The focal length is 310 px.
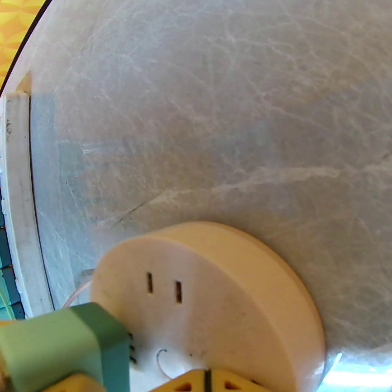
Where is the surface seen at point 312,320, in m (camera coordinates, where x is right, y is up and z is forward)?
(0.036, -0.037, 0.082)

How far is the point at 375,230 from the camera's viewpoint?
0.251 ft

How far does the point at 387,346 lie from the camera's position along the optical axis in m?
0.07

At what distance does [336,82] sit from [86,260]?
0.19 metres

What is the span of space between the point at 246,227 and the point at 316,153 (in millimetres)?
37

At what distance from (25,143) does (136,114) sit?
180 millimetres

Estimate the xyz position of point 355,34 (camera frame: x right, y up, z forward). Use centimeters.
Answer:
(4.8, 5.1, 7.2)

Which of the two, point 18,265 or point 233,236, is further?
point 18,265

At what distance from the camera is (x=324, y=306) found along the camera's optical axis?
3.52 inches

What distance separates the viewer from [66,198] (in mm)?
211

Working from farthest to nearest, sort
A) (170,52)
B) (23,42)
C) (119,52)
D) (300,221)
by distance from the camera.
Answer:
(23,42), (119,52), (170,52), (300,221)

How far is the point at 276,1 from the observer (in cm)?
8.7

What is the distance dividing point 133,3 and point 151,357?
17.3 centimetres

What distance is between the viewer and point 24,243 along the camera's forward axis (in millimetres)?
259

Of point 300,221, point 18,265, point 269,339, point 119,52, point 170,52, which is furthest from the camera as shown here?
point 18,265

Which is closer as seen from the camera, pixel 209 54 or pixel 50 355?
pixel 50 355

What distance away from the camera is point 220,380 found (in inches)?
2.94

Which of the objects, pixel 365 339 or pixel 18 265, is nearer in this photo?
pixel 365 339

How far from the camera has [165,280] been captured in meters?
0.09

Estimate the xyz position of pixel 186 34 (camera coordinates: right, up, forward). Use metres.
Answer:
(-0.004, 0.070, 0.117)

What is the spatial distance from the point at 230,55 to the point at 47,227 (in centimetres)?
22.0

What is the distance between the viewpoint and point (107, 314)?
4.00 inches

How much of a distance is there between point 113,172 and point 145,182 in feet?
0.09
